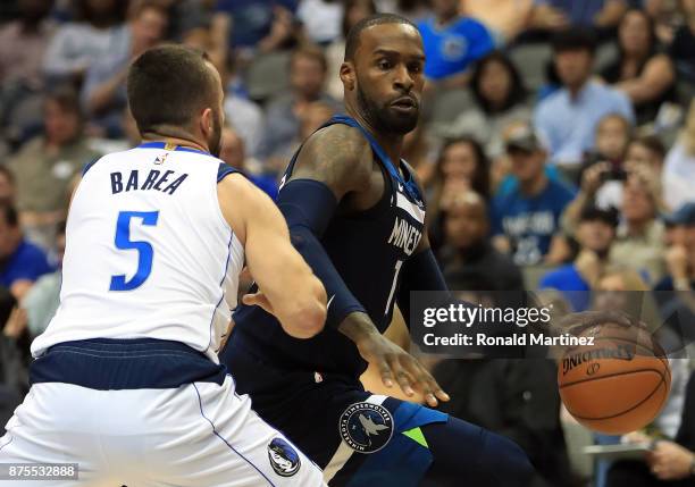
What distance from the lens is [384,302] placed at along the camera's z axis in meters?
8.18

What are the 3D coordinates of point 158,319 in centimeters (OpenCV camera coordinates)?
(-55, 22, 639)

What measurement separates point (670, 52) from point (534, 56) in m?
1.71

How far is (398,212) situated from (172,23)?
1458cm

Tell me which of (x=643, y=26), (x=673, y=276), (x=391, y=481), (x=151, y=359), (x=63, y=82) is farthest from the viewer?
(x=63, y=82)

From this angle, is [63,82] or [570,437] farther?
[63,82]

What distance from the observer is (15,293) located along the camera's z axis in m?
15.5

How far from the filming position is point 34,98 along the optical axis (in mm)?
21821

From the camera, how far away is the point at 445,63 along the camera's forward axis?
789 inches

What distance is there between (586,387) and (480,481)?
780 mm

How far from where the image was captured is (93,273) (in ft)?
21.5

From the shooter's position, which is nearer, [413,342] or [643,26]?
[413,342]

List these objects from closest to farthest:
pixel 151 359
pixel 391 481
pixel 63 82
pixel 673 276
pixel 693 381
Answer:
pixel 151 359 < pixel 391 481 < pixel 693 381 < pixel 673 276 < pixel 63 82

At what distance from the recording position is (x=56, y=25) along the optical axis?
24018 millimetres

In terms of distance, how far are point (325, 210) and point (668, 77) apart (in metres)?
11.7

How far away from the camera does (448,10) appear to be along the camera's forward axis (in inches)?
784

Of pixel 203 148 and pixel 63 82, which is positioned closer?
pixel 203 148

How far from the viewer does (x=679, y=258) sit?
14.3m

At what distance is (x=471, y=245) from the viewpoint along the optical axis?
14.2 m

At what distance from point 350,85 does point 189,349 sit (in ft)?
7.06

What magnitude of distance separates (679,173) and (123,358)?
1106 centimetres

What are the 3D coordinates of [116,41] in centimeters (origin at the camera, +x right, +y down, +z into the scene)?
(-236, -206, 2241)

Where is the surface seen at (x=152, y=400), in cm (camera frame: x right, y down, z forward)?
(-55, 45, 624)
